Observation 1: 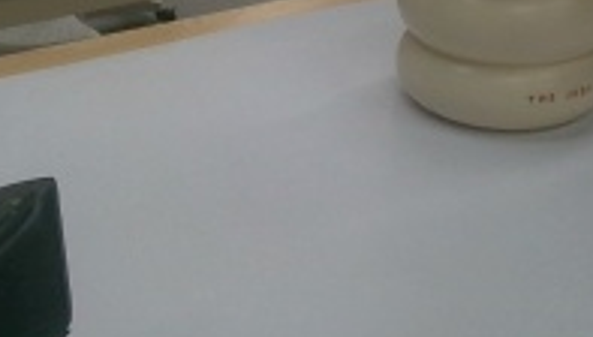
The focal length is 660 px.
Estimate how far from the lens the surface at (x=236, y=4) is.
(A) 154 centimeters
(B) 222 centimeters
A
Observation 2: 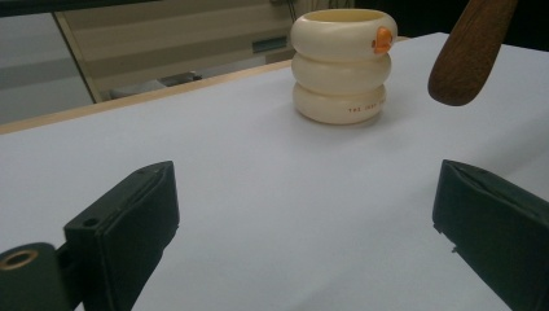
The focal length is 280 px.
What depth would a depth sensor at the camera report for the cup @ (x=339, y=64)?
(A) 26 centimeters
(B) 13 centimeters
A
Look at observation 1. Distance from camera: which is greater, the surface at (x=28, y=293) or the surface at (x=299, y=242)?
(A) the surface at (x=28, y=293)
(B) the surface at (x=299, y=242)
B
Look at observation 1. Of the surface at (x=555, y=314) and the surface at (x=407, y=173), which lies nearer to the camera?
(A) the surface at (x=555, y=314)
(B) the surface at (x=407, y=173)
A
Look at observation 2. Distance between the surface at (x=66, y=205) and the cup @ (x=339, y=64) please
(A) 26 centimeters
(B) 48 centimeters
A
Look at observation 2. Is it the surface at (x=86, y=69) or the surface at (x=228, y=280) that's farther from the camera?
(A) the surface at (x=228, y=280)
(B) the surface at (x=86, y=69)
B
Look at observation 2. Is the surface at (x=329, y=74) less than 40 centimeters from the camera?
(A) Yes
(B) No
A
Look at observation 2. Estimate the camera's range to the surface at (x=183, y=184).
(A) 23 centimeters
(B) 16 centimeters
A
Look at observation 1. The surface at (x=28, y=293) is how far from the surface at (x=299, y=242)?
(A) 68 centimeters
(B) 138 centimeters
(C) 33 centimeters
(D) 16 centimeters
D
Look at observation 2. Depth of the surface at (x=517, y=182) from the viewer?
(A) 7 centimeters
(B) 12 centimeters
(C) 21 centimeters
C
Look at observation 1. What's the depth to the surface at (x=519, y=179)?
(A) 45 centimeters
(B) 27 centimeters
B
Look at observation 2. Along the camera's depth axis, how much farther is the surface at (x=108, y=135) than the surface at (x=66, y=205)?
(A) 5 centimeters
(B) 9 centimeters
B
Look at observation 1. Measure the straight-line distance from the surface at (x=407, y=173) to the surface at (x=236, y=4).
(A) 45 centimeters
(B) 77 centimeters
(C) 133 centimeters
C
